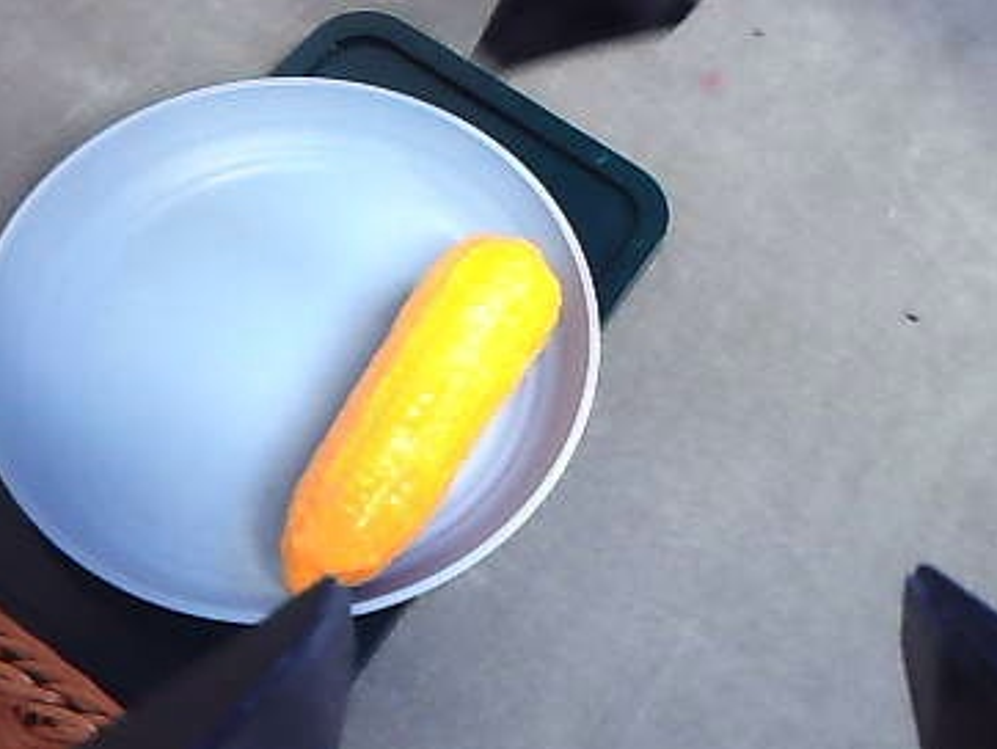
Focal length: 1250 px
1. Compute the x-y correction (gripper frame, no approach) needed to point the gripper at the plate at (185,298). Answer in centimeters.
Move the gripper 16.0 centimeters left and 8.3 centimeters down.
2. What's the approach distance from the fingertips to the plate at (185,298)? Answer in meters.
Around 0.316 meters to go.
